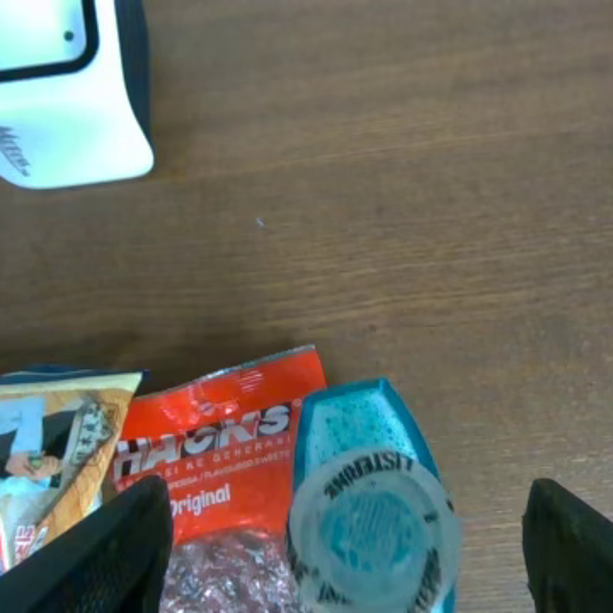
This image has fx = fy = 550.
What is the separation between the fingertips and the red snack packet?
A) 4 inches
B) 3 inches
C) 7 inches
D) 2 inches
C
